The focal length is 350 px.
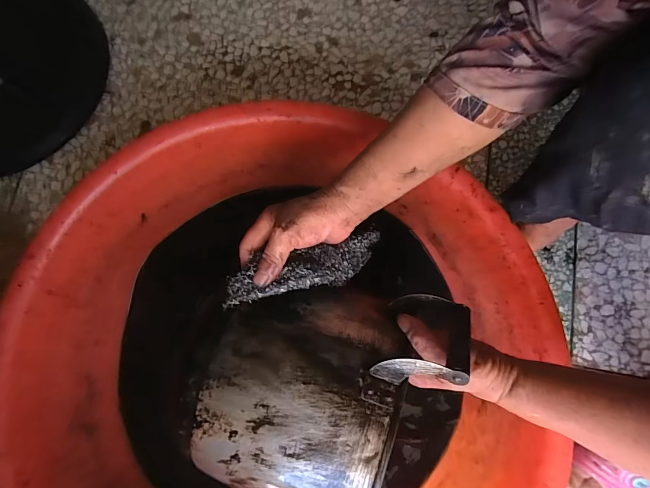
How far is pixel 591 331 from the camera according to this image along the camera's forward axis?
22.22 inches

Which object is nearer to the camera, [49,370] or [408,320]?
[408,320]

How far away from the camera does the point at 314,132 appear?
0.458m

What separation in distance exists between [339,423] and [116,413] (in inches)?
15.07

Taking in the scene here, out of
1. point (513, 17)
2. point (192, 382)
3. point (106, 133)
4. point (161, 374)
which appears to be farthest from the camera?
point (106, 133)

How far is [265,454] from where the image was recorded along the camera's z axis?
308 millimetres

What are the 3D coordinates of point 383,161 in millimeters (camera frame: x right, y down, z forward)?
(53, -74, 311)

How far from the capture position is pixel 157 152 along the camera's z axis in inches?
17.41

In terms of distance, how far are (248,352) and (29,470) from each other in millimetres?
327

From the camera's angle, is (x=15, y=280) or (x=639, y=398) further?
(x=15, y=280)

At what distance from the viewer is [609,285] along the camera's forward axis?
1.901ft

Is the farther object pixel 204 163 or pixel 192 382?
pixel 204 163

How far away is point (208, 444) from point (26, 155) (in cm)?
60.7

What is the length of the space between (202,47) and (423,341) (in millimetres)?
691

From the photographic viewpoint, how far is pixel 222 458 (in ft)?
1.065

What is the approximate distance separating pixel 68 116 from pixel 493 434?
0.858m

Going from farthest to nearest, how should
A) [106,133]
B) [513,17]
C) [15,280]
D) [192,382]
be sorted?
[106,133]
[15,280]
[192,382]
[513,17]

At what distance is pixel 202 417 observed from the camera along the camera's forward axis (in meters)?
0.324

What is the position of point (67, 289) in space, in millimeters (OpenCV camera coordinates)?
(-336, 59, 452)

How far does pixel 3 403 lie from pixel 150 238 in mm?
252

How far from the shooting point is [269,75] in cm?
67.8

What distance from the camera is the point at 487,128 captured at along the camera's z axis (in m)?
0.307

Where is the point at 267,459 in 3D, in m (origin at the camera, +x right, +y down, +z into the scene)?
(-0.051, 0.192, 0.308)
